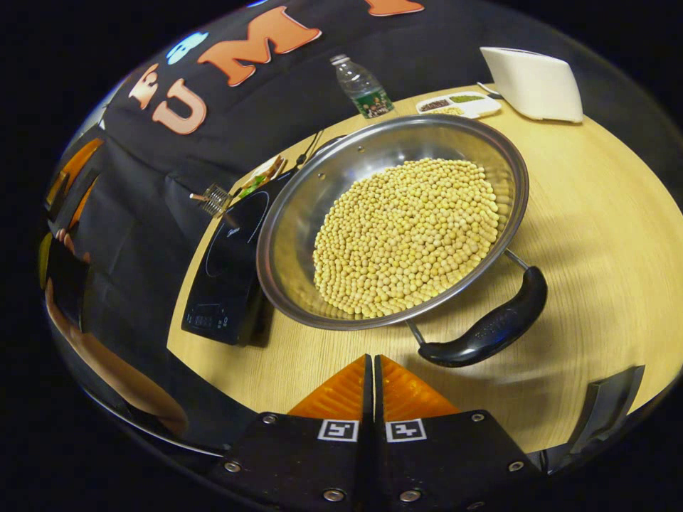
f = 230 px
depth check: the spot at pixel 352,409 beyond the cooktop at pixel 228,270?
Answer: no
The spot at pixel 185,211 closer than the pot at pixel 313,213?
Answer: no
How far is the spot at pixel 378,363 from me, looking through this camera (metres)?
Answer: approximately 0.115 m
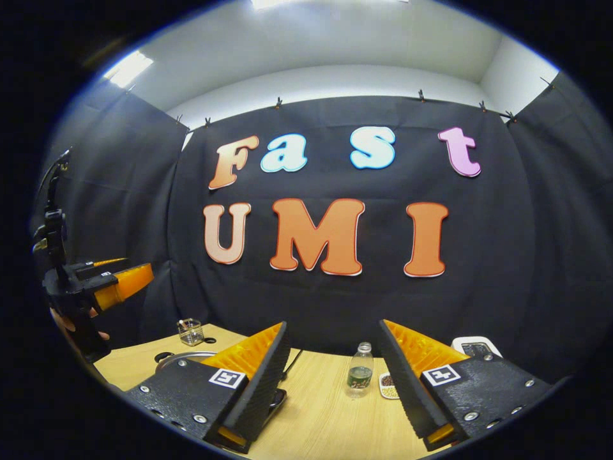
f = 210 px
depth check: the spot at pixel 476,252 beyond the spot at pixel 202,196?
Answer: no
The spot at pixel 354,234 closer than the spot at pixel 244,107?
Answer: yes
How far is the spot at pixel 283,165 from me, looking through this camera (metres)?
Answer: approximately 0.728 m
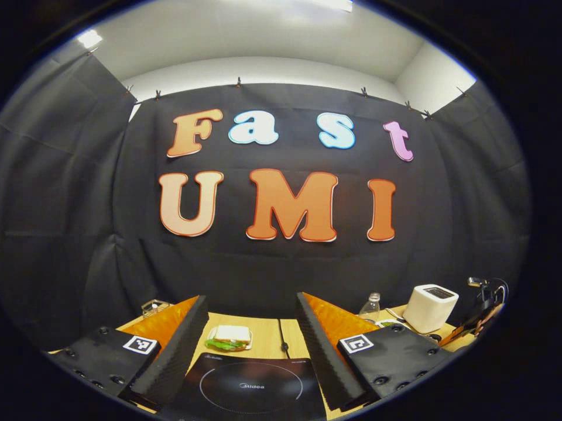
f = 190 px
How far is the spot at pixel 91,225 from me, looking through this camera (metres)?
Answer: approximately 0.485 m
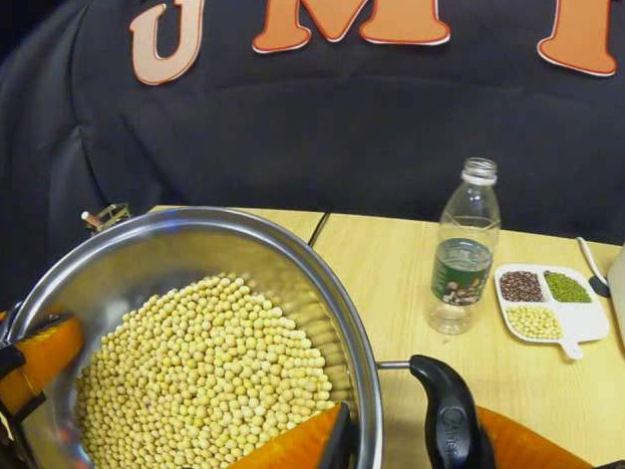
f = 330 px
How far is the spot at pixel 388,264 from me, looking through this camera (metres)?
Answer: approximately 0.403 m
